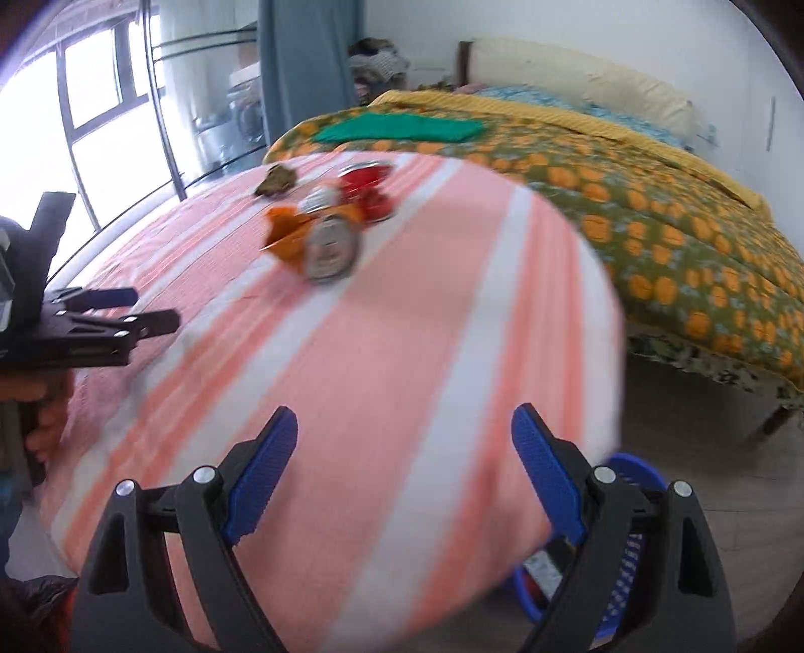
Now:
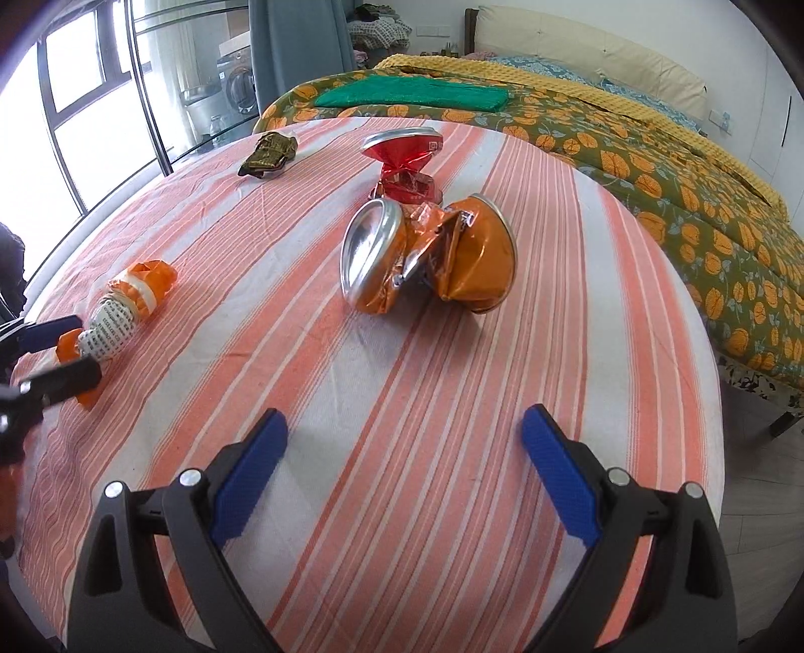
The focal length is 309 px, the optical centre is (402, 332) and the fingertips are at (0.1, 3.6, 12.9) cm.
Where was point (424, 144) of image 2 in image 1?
[379, 173]
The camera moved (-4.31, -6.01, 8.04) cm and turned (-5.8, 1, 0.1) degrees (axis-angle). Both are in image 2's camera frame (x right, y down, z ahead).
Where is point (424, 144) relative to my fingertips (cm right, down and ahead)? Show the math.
Match in image 1: (379, 173)
Lens distortion: too large to triangulate
Depth by eye ≈ 17.0 cm
Right of the camera ≈ 1.4 cm
Down from the camera ≈ -11.9 cm
Offset = (right, down, depth) - fingertips = (1.4, -11.9, 17.0) - (0.1, 3.6, 12.9) = (1.3, -15.5, 4.1) cm
Between the fingers? no
